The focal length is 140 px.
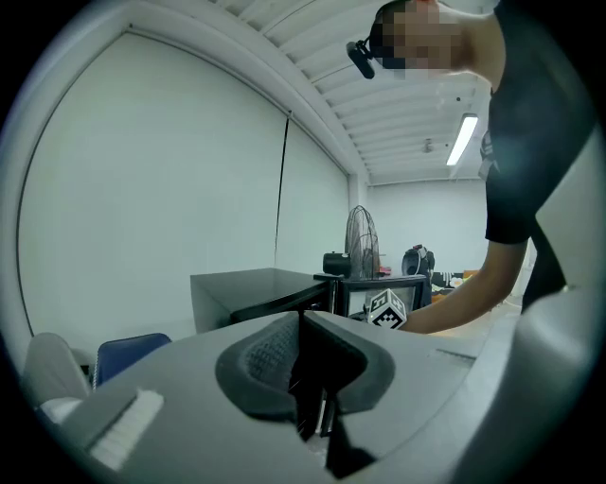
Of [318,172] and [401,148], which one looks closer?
[318,172]

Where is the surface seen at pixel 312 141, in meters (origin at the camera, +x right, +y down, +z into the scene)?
(0.125, -1.292, 1.620)

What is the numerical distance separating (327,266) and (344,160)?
2012 millimetres

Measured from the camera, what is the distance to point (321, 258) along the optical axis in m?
1.847

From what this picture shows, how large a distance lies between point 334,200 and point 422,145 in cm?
190.6

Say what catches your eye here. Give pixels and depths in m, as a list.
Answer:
- fridge (255, 289): 0.335 m

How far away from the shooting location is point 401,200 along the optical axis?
3.028m

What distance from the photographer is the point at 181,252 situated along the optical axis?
0.640 metres

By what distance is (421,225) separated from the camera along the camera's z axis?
280.0 centimetres

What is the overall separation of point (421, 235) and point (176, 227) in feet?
13.423

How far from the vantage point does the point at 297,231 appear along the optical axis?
144.9 cm

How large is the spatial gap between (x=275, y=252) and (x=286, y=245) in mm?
153

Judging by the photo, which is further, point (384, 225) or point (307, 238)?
point (384, 225)

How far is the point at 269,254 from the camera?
1.159 metres

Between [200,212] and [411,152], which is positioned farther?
[411,152]

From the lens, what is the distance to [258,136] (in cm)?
99.6

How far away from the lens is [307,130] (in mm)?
1463

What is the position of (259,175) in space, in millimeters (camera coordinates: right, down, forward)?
(-341, -522, 1044)
